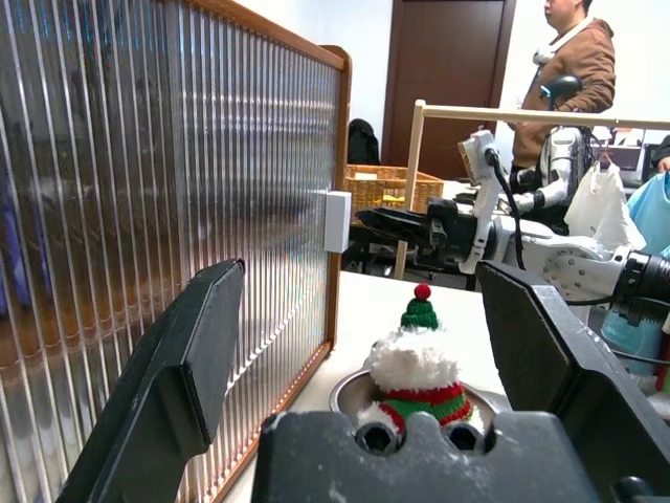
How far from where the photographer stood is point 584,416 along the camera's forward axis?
0.228 ft

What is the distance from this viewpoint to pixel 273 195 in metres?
0.277

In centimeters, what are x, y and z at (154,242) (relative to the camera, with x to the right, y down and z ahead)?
(-7.9, -0.4, 17.9)

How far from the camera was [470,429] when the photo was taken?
0.203 ft

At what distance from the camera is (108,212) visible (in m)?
0.155

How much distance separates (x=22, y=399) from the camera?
135 mm

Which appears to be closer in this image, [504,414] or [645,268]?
[504,414]

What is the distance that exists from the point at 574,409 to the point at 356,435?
0.130 feet

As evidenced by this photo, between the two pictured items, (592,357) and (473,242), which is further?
(473,242)

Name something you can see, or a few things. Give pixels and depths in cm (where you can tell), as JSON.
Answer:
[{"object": "toy", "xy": [419, 362], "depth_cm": 31.2}, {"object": "person", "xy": [571, 64]}]

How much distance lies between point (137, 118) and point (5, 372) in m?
0.099

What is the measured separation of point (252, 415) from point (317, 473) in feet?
0.886

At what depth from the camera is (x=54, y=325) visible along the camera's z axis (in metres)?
0.141

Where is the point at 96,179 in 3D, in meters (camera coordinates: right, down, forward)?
(-0.087, -0.026, 0.148)

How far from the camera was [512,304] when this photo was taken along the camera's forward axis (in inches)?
3.59

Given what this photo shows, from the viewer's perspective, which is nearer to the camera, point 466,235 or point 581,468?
point 581,468

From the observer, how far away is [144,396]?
0.063m
